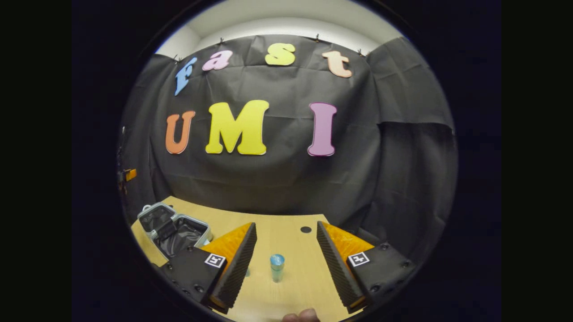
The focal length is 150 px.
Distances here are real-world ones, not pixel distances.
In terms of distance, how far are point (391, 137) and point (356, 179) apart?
0.379m

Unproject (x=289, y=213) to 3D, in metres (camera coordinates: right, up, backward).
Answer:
(0.010, -0.322, -0.756)

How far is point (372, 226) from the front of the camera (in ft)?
2.560

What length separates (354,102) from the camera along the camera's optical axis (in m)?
0.703

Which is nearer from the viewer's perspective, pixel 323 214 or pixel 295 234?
pixel 295 234

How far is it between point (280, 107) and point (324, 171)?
43.8cm

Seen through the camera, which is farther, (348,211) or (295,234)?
(348,211)

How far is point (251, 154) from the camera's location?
67.5 cm

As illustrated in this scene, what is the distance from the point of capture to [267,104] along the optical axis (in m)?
0.655

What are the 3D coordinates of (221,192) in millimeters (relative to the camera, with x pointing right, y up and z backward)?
(-369, -188, -715)

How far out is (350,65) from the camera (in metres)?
0.685

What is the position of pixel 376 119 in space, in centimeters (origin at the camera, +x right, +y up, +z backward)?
(57.6, 32.1, -74.6)

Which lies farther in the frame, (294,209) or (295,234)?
(294,209)

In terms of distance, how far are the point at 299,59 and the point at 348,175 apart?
87.1cm

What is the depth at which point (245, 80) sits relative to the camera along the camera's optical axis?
647mm

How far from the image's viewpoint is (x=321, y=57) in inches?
26.14

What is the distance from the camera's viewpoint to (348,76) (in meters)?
0.688

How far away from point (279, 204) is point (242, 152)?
1.193 ft

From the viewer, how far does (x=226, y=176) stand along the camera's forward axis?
0.693m

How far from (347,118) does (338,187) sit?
0.447 metres

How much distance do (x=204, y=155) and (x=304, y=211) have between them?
0.658 metres
